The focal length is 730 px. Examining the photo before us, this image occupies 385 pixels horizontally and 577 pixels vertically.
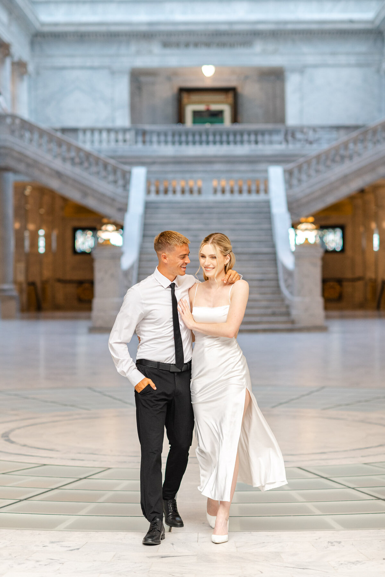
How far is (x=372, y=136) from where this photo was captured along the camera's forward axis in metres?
20.2

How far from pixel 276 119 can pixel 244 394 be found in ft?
90.6

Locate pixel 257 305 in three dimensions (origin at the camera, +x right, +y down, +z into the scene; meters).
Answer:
(1.47, 0.38, 16.48)

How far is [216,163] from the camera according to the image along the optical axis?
23766mm

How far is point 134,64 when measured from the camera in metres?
27.9

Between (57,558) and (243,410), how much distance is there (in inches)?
42.9

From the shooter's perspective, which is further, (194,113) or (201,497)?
(194,113)

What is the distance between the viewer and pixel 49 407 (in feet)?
22.7

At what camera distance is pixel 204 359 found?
3578 millimetres

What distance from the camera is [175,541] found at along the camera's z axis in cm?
339

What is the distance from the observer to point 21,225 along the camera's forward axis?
26656 millimetres

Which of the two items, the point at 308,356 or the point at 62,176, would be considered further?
the point at 62,176

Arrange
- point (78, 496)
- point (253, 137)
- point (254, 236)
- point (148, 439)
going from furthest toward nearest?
point (253, 137)
point (254, 236)
point (78, 496)
point (148, 439)

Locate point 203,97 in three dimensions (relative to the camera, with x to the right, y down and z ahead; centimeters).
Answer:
(45, -796, 3050)

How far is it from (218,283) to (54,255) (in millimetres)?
26353

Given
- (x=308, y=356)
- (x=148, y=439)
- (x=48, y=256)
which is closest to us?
(x=148, y=439)

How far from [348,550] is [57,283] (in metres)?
26.9

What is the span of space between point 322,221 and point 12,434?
2499cm

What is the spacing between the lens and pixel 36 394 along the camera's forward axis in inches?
301

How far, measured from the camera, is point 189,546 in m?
3.32

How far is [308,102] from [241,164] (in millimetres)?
6069

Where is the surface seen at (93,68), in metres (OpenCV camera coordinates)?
(-3.82, -8.47, 28.12)

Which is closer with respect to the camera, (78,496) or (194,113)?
(78,496)
